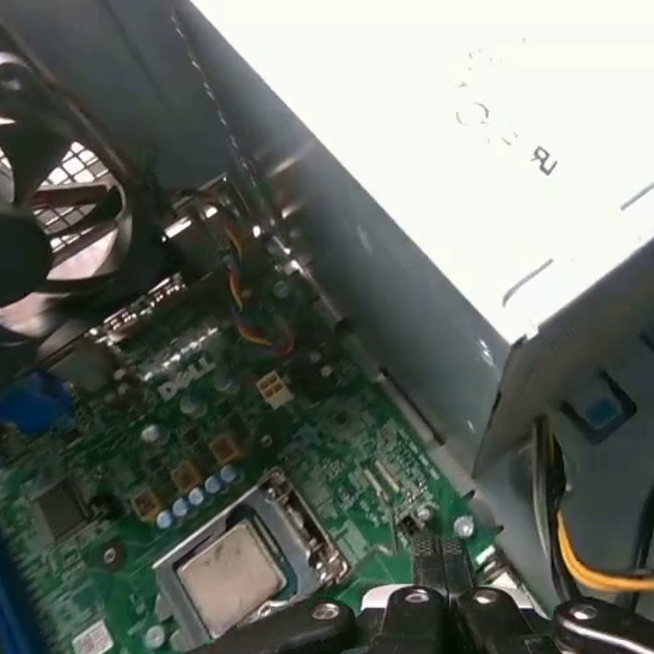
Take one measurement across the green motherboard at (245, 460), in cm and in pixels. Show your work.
Actual span: about 15.9 cm
Opposite edges: (28, 591), (374, 383)
Span in the image = sqrt((374 - 28)^2 + (591 - 383)^2) = 404 px
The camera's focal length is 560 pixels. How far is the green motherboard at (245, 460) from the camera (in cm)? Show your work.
Depth = focal length * actual span / span in the image = 560 * 15.9 / 404 = 22.0 cm
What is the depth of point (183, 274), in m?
0.224
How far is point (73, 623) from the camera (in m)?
0.211
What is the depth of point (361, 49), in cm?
11.4
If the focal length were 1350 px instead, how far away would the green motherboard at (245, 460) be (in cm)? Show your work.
Depth = focal length * actual span / span in the image = 1350 * 15.9 / 404 = 53.1 cm
